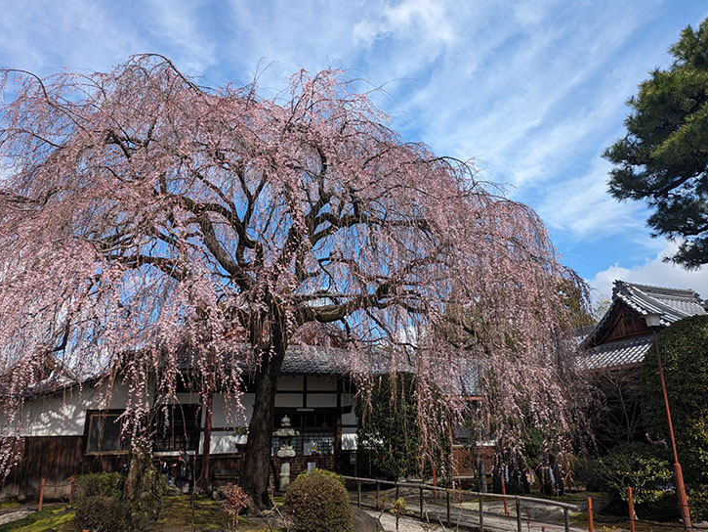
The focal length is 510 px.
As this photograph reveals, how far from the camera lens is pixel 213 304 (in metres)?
6.00

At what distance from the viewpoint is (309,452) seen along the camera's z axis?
14041mm

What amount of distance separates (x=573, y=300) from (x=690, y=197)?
9.00 meters

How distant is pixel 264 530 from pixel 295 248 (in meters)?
4.27

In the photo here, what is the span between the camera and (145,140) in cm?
725

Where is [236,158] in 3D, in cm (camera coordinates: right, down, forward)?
(-164, -150, 724)

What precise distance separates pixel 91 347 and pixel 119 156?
2.88 metres

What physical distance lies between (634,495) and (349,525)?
576 centimetres

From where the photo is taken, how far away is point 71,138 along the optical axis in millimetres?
7095

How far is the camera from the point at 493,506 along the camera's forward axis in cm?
1224

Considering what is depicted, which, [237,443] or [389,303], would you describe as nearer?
[389,303]

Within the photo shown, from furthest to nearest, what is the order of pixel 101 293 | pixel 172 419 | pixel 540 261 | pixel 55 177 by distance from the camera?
1. pixel 172 419
2. pixel 540 261
3. pixel 55 177
4. pixel 101 293

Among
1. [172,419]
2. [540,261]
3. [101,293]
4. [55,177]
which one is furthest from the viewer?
[172,419]

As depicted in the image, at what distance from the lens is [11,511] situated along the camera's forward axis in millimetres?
10235

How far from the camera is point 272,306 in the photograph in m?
7.77

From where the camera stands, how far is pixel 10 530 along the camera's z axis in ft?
28.8

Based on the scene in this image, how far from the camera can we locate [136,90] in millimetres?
7158

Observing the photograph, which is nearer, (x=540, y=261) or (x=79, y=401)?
(x=540, y=261)

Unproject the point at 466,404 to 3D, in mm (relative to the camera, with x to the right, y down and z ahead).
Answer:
(2053, 2523, 9347)

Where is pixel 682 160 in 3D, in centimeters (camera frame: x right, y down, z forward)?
(868, -278, 1343)

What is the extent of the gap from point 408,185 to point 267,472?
5.56m

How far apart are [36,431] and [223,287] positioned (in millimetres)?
8581

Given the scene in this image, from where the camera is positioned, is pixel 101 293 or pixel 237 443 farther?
pixel 237 443
